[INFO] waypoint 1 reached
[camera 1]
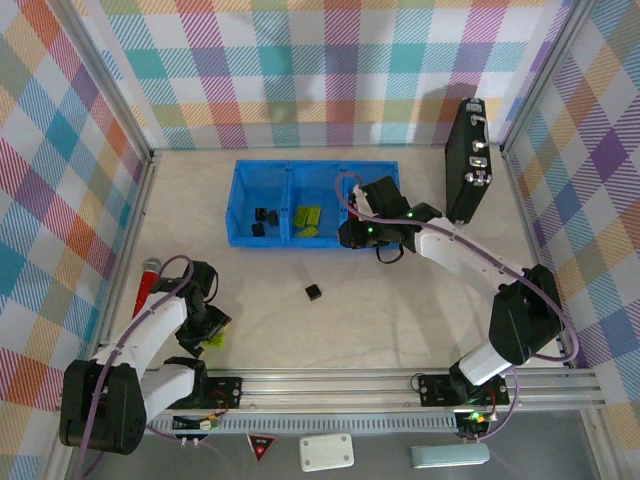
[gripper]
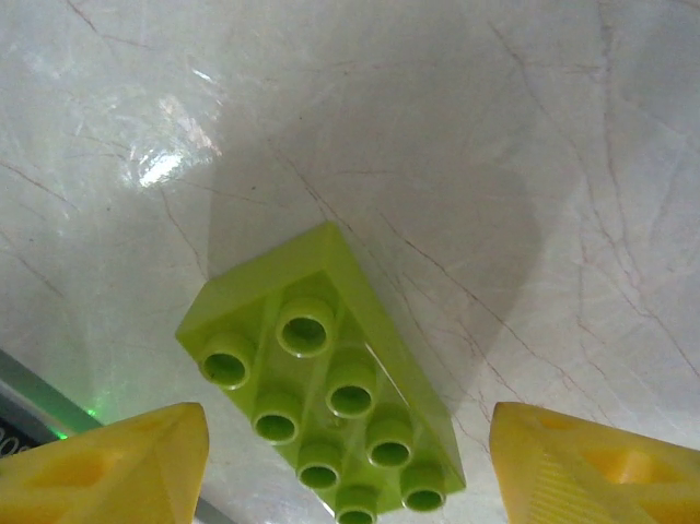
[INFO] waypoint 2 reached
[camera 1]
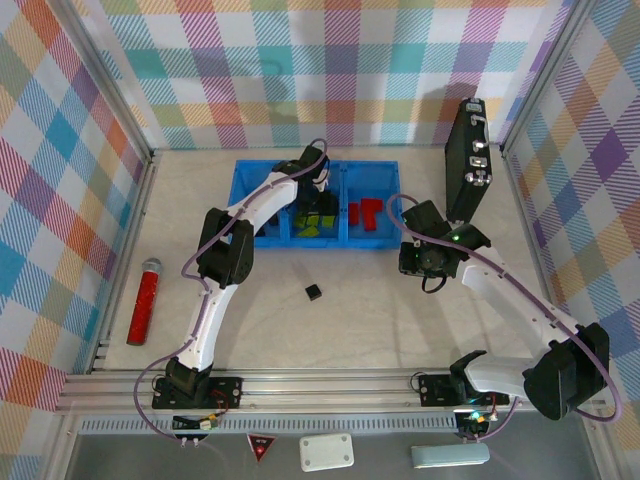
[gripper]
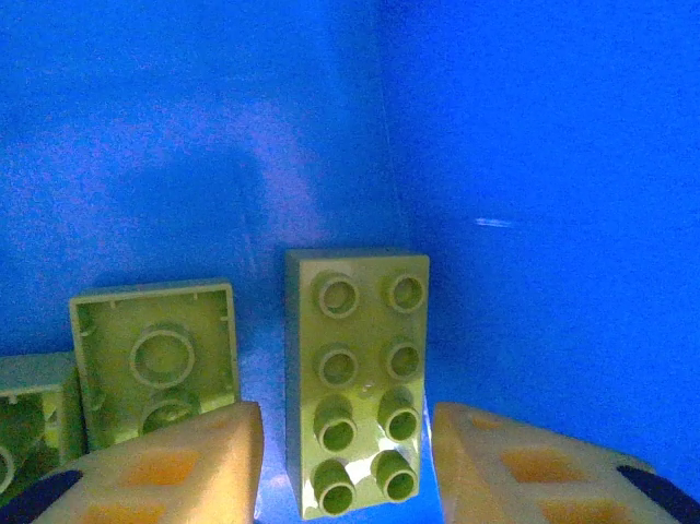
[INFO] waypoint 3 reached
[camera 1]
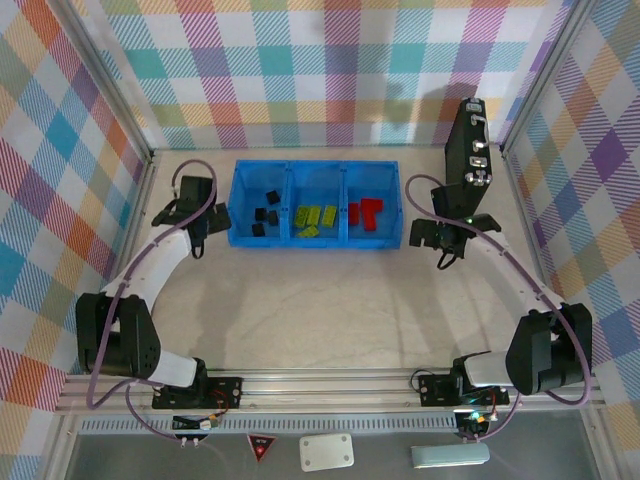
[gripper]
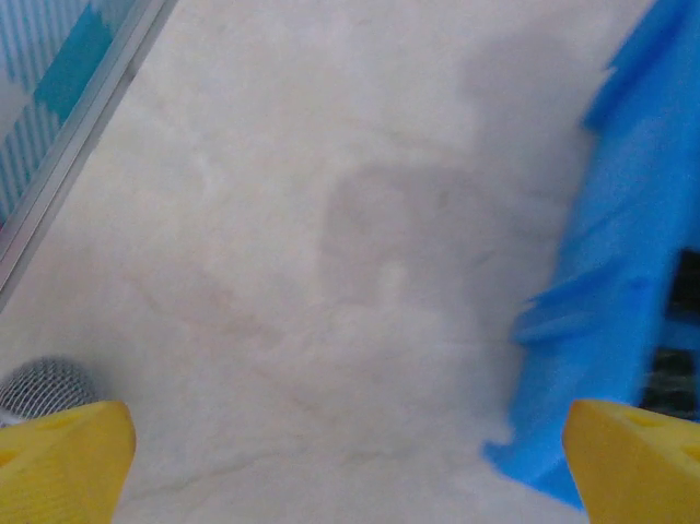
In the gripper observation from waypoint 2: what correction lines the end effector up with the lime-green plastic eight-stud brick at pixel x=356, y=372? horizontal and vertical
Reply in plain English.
Move 0.2cm right and 0.7cm up.
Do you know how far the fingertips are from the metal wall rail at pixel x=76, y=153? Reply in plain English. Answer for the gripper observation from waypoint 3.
Something like 28.6cm.
